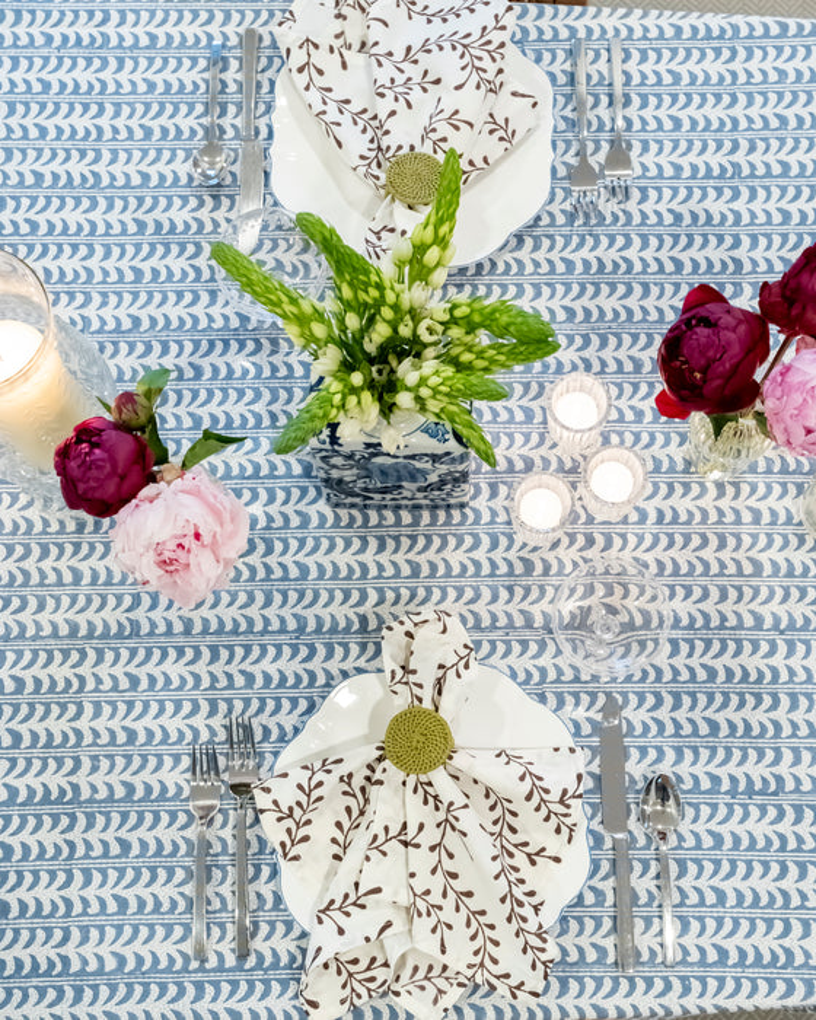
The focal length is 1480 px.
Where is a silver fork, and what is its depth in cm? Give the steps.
Position in the image: (244, 797)
Edge pixels: (241, 716), (241, 955)
Apparent span = 955 - 716 = 239 px
Physical span ≈ 21.3 cm
Distance = focal length · physical span / apparent span = 1480 · 21.3 / 239 = 131.9 cm
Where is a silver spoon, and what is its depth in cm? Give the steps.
Position in the image: (662, 828)
Edge pixels: (659, 775), (669, 966)
Apparent span = √((669 - 659)² + (966 - 775)²) = 191 px
Physical span ≈ 16.9 cm
Distance = focal length · physical span / apparent span = 1480 · 16.9 / 191 = 131.0 cm
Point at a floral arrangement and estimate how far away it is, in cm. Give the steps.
Position in the image: (397, 334)
Edge pixels: (216, 261), (554, 351)
Apparent span = √((554 - 216)² + (351 - 261)²) = 350 px
Physical span ≈ 25.7 cm
Distance = focal length · physical span / apparent span = 1480 · 25.7 / 350 = 108.7 cm
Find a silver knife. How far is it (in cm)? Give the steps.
Position in the image: (618, 822)
Edge pixels: (609, 694), (627, 971)
Apparent span = √((627 - 609)² + (971 - 694)²) = 278 px
Physical span ≈ 24.6 cm
Distance = focal length · physical span / apparent span = 1480 · 24.6 / 278 = 131.0 cm
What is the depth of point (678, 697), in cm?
135.2
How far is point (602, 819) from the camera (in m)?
1.313
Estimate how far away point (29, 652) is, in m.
1.365
